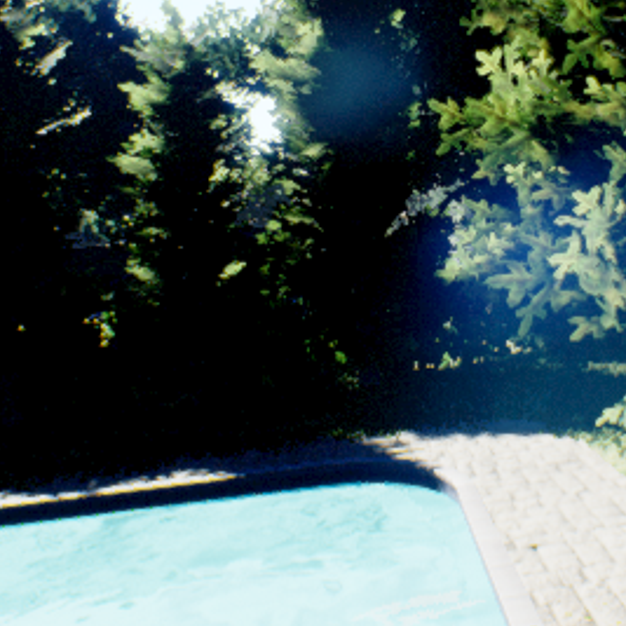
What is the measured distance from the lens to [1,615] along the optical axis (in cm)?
1608

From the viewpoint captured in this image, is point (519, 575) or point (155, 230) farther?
point (155, 230)

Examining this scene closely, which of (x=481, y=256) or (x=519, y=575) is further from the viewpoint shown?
(x=481, y=256)

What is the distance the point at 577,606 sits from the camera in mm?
8373

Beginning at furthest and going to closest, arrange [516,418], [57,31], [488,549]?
[57,31], [516,418], [488,549]

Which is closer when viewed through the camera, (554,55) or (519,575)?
(519,575)

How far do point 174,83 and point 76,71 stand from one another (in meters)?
24.3

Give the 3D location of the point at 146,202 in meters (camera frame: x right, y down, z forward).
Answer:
(-4.96, -3.54, 23.73)

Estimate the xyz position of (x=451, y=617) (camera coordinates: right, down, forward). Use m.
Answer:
(2.32, 4.69, 13.04)

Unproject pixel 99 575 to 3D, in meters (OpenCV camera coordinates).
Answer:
(-3.73, 4.56, 15.91)

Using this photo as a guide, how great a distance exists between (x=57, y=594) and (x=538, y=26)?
1557 centimetres

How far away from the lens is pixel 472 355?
25776 millimetres

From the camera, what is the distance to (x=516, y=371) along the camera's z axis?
22.6 m

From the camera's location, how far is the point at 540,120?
1333cm

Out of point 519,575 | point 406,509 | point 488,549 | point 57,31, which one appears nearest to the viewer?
point 519,575

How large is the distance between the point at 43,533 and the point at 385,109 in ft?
46.8

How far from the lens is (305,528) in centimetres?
1559

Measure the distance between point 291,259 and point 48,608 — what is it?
37.0 ft

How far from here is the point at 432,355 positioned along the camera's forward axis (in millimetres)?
25650

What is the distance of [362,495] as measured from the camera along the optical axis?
15352 millimetres

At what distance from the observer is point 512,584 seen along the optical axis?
9.02 meters

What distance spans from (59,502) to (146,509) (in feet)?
5.18

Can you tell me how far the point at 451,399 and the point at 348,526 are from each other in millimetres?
5801
